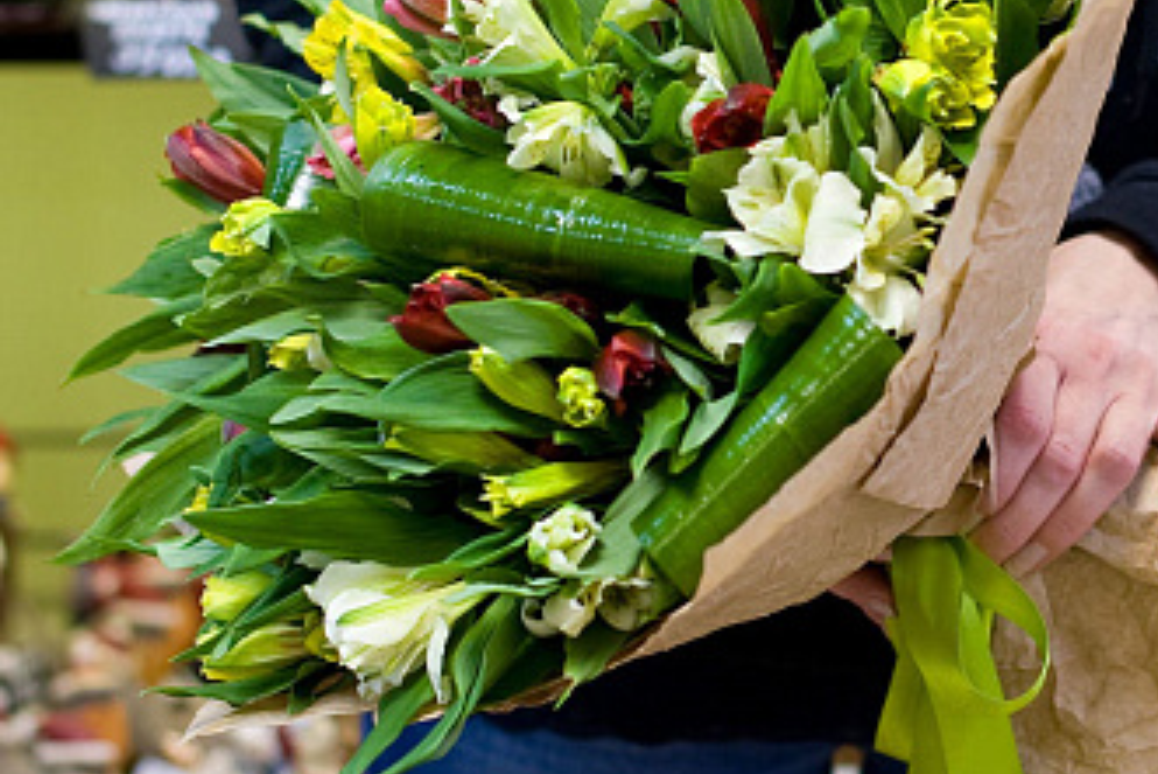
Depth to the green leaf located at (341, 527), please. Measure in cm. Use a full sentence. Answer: The estimated depth of the green leaf located at (341, 527) from the camera is 124.5 cm.
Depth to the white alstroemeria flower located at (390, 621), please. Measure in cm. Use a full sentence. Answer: The estimated depth of the white alstroemeria flower located at (390, 621) from the camera is 121.9 cm.
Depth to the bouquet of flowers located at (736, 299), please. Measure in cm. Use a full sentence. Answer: The estimated depth of the bouquet of flowers located at (736, 299) from the camera is 122.1 cm.
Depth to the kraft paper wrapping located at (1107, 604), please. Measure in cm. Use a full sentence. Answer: The estimated depth of the kraft paper wrapping located at (1107, 604) from the camera is 140.3 cm.
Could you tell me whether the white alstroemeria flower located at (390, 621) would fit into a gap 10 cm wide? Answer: Yes.
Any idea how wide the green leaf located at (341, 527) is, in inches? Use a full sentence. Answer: The green leaf located at (341, 527) is roughly 0.9 in across.
